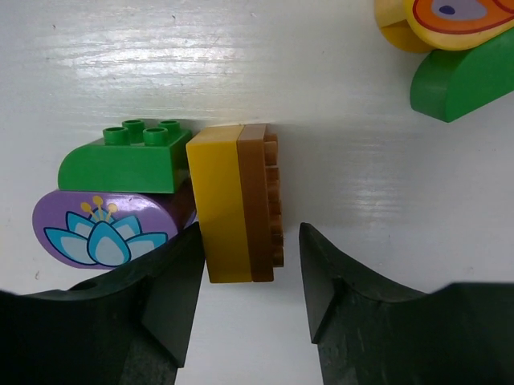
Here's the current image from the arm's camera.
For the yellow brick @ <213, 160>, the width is 0.018 m.
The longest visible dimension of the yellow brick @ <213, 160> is 0.066 m.
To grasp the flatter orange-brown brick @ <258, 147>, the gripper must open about 0.015 m.
